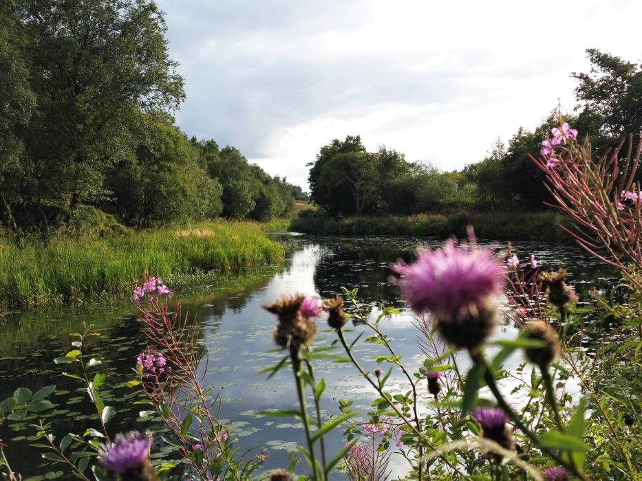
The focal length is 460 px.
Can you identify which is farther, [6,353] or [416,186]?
[416,186]

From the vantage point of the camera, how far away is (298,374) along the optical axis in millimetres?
646

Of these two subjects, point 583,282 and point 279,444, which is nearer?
point 279,444

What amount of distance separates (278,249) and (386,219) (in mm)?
15062

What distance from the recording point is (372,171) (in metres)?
36.5

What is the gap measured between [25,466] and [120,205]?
21.0 metres

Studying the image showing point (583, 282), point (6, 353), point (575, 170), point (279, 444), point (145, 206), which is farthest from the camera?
point (145, 206)

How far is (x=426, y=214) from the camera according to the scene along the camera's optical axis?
30.3 meters

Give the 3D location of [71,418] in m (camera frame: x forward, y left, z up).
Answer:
(4.24, 2.20, -1.58)

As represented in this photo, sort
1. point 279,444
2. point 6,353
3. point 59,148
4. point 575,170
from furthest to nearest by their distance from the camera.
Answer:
point 59,148 > point 6,353 > point 279,444 > point 575,170

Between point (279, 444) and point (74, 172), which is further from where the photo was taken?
point (74, 172)

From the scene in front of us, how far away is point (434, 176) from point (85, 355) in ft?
99.4

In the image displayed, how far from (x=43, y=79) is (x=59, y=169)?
3033 millimetres

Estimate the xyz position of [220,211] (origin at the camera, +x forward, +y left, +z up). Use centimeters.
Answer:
(3755, 798, 229)

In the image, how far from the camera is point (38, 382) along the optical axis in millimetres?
5262

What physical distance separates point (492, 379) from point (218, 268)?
13.7 m

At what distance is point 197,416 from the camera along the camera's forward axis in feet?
6.92

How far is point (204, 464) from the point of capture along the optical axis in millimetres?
2319

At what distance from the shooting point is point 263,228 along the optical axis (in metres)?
36.0

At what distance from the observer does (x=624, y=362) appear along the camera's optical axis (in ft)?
6.82

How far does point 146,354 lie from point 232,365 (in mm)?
2860

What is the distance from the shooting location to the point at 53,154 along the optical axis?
52.2ft

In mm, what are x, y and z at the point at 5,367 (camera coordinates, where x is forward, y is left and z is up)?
(5845, 3803, -1544)
